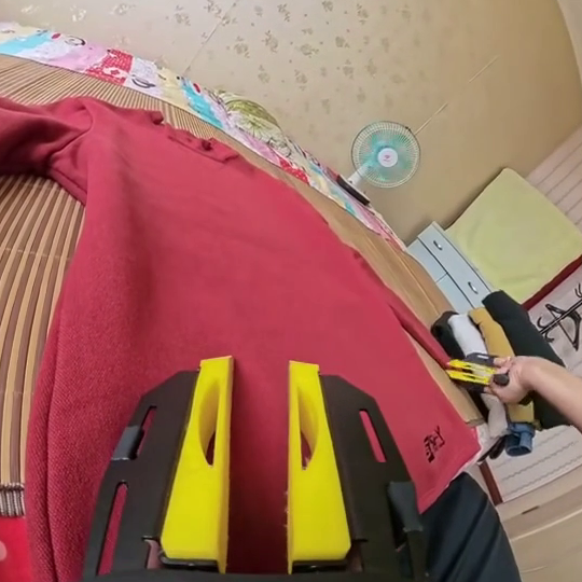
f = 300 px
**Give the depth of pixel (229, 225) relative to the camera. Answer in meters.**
0.392m.

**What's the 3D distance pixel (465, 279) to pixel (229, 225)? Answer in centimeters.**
280.7cm.

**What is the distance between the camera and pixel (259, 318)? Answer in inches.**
11.4in.

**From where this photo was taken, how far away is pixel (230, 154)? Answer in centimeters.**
66.3cm.

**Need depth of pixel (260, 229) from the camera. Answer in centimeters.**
45.0cm.

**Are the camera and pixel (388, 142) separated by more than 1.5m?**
Yes.

